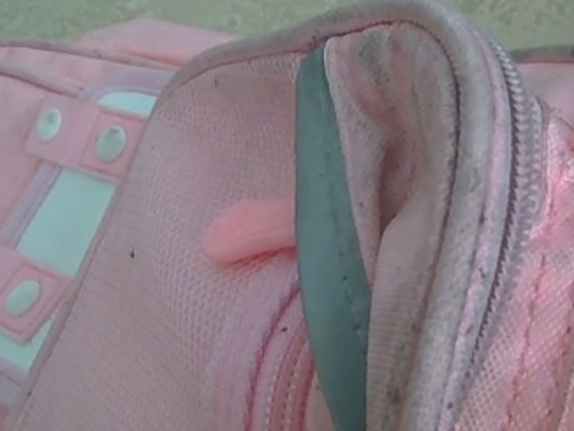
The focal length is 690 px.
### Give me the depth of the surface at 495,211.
About 8.3 cm from the camera.

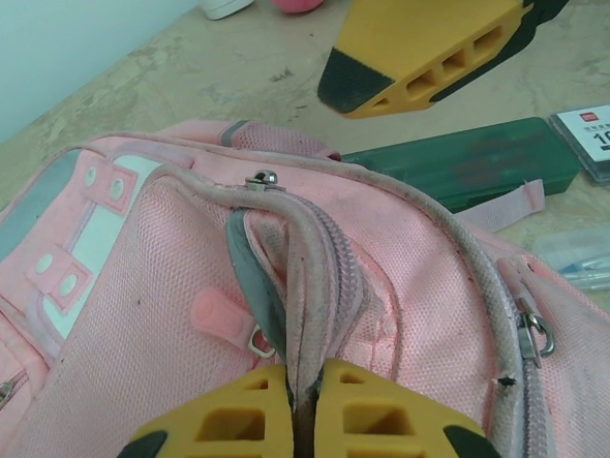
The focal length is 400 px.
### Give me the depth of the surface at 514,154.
About 32.8 cm from the camera.

